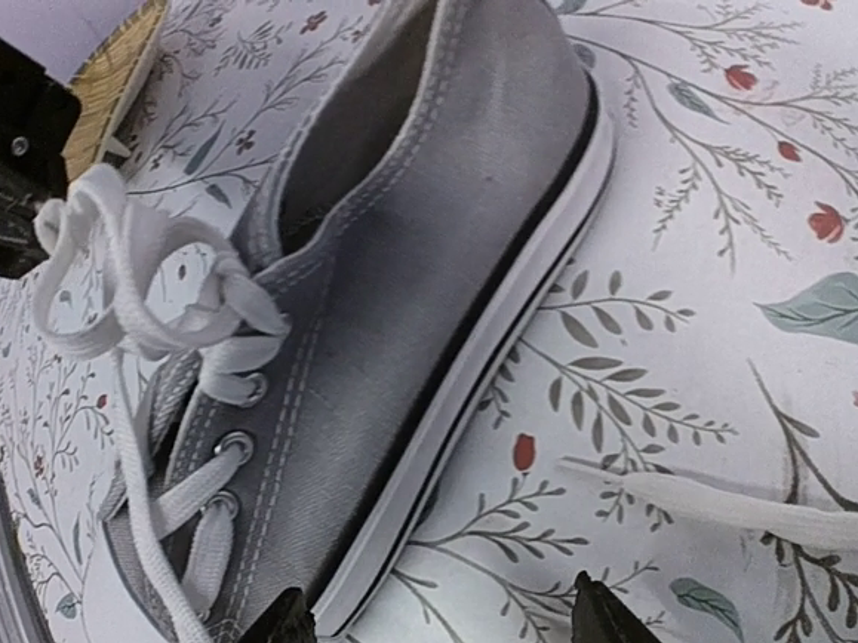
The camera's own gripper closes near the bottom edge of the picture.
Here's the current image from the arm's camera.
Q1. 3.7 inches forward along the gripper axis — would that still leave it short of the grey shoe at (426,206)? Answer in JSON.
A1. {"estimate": false}

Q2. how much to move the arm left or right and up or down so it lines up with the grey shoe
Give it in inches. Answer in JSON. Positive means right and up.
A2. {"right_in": -0.1, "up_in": 2.7}

